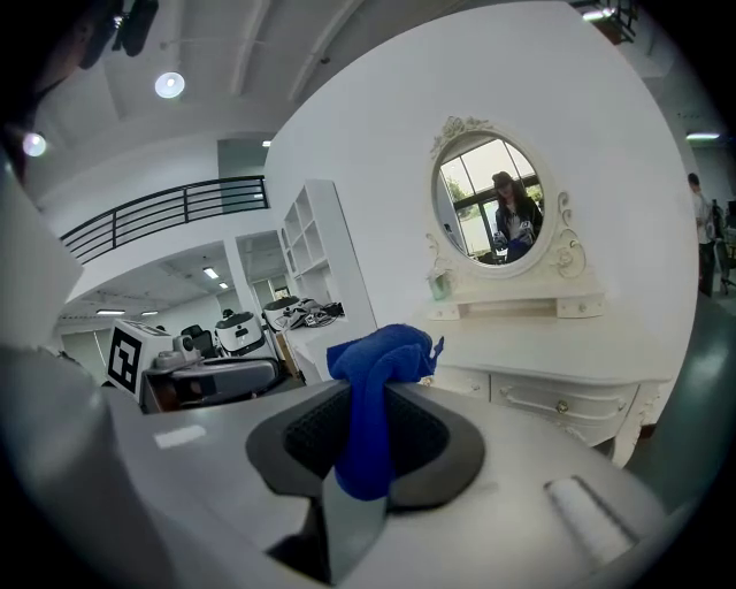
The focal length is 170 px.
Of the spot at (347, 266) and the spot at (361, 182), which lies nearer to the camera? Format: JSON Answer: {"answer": "spot at (361, 182)"}
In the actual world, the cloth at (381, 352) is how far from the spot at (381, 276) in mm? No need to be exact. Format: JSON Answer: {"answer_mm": 1131}
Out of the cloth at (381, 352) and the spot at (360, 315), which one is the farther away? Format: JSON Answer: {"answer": "spot at (360, 315)"}
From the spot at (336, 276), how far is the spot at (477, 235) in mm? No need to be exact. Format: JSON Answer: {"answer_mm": 937}
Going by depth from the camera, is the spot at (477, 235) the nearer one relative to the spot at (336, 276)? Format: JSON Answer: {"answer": true}
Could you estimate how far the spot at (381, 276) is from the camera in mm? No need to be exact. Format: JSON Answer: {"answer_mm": 1228}
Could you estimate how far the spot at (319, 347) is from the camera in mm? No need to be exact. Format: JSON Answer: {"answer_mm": 1141}
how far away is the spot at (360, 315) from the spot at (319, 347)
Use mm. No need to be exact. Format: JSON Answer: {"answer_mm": 405}
